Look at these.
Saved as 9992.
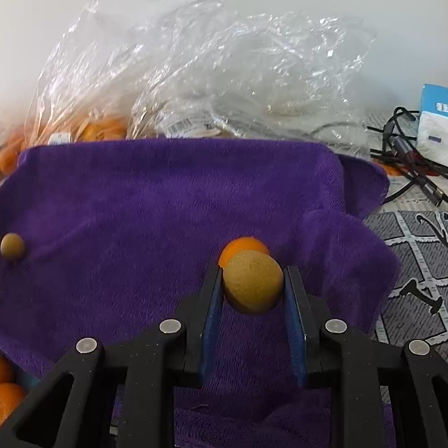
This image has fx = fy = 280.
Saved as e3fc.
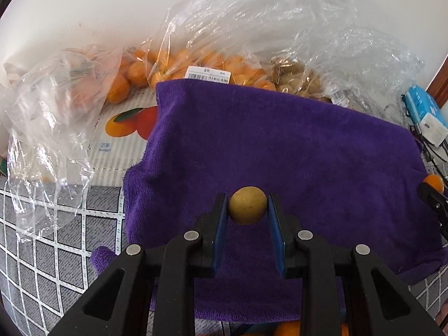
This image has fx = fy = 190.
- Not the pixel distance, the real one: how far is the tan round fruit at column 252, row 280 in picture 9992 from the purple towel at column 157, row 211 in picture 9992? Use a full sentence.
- A string stretched from the tan round fruit at column 252, row 280 in picture 9992 to the purple towel at column 157, row 211 in picture 9992 would measure 138 mm.
